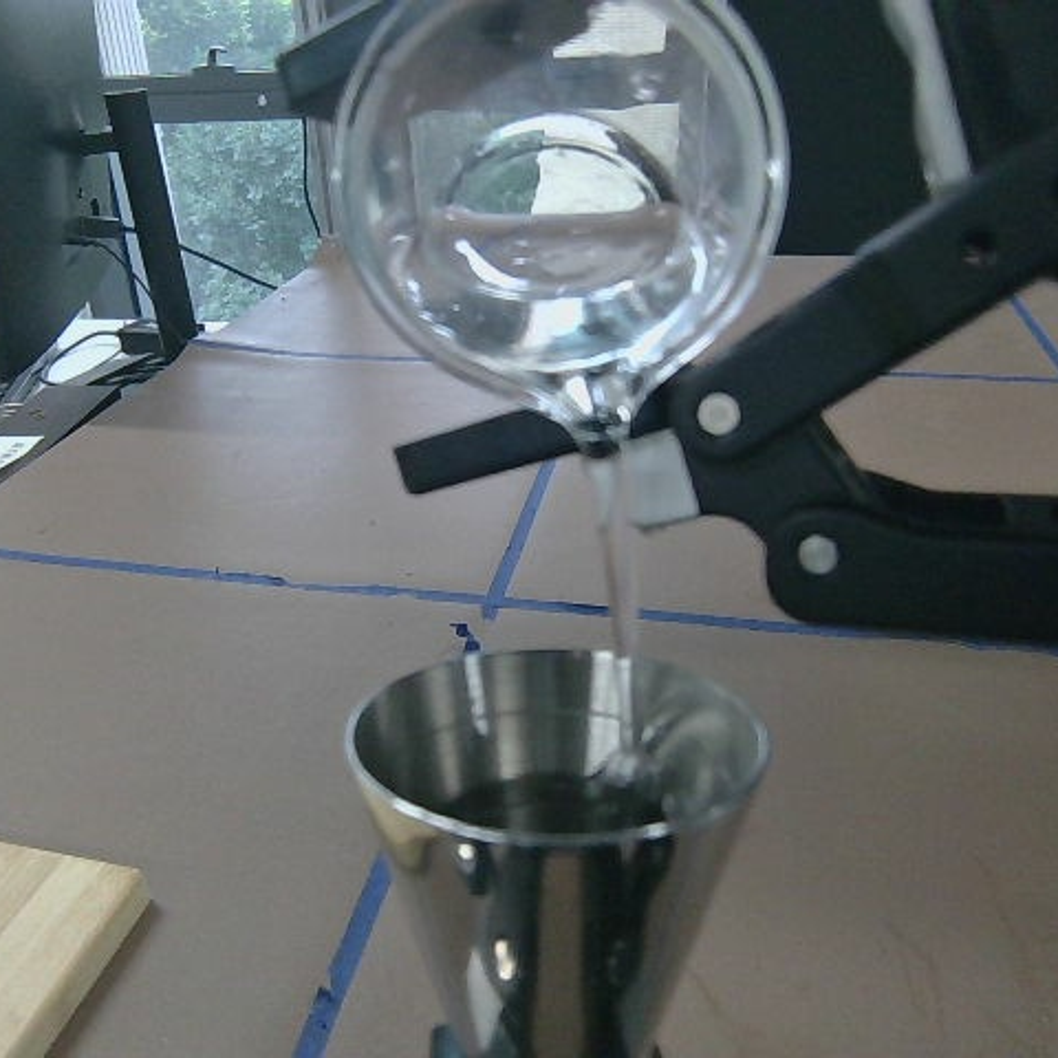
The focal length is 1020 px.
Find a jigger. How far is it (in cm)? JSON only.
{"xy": [479, 737], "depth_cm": 21.3}
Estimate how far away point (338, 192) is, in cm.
12.9
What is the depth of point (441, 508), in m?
0.70
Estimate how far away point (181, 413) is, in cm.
87.7
